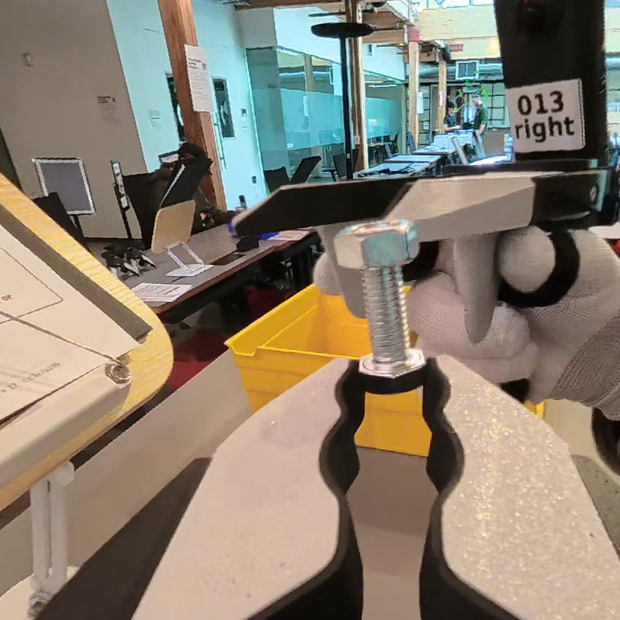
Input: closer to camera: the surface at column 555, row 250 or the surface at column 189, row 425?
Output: the surface at column 555, row 250
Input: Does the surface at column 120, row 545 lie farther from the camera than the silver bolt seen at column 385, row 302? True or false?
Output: false
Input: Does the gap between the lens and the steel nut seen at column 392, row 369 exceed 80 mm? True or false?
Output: true
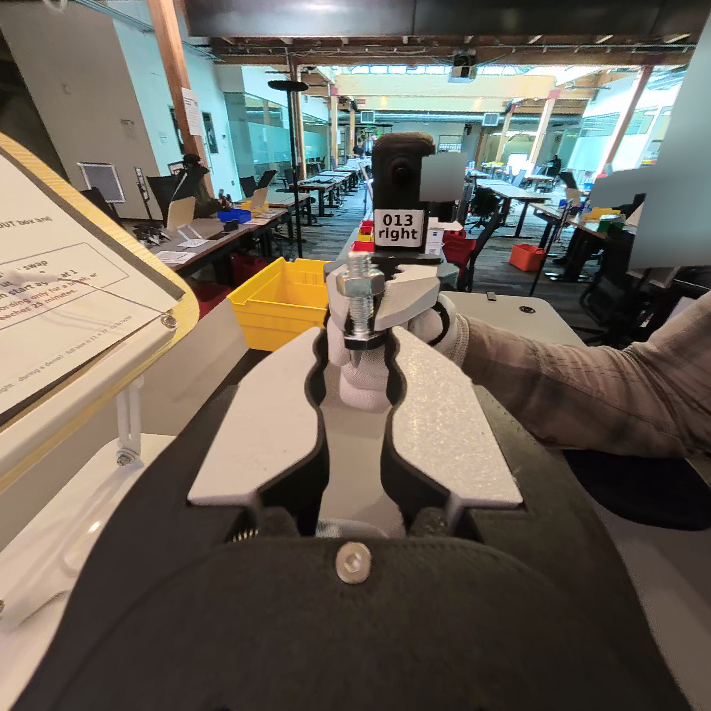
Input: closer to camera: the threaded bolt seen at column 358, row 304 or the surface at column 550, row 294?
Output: the threaded bolt seen at column 358, row 304
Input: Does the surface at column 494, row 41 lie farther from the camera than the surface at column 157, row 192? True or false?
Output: true
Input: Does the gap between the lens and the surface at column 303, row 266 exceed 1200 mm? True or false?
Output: false
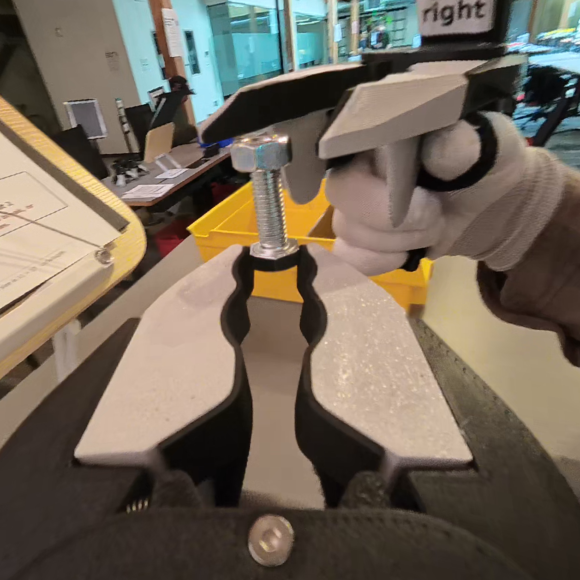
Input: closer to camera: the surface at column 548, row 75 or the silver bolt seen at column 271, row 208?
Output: the silver bolt seen at column 271, row 208
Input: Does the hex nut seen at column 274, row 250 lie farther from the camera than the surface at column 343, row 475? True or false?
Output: true
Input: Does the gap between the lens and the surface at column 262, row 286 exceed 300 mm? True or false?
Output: true
